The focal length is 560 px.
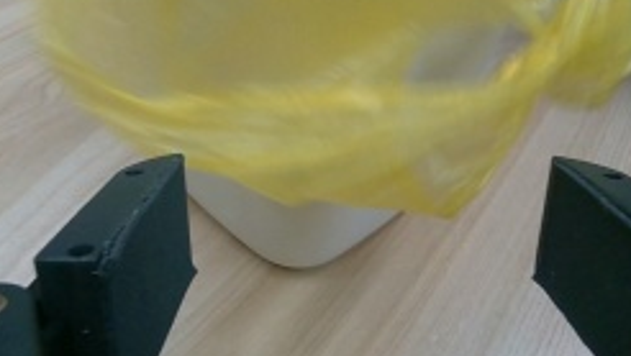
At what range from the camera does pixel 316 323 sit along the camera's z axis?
0.635ft

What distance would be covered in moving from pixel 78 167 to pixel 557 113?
24.2 cm

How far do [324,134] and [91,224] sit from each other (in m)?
0.080

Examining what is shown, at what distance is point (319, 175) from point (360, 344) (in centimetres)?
7.0

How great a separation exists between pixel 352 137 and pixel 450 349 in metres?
0.091

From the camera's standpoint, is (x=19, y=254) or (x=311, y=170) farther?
(x=19, y=254)

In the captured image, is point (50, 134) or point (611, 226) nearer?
point (611, 226)

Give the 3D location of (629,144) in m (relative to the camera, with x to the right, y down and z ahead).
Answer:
(0.165, -0.018, 0.290)

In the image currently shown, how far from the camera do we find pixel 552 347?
19.8cm

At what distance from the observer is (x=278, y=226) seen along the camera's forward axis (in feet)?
0.639

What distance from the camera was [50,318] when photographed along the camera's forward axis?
7.4 centimetres

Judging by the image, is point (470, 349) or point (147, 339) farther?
point (470, 349)

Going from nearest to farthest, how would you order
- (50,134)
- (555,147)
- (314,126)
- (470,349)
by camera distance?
1. (314,126)
2. (470,349)
3. (50,134)
4. (555,147)

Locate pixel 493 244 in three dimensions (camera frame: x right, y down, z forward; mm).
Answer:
(74, 28, 229)

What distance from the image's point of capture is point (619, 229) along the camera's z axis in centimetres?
8.3

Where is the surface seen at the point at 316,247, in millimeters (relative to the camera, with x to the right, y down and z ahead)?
(0, 25, 201)

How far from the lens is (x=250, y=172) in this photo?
0.157 meters

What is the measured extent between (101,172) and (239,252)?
0.070 m

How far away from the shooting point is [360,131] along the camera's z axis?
5.86 inches

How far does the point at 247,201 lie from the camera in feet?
0.648

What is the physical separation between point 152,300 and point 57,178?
6.28 inches

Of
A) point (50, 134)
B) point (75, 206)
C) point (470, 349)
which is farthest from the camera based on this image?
point (50, 134)

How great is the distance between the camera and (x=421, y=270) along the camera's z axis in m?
0.215
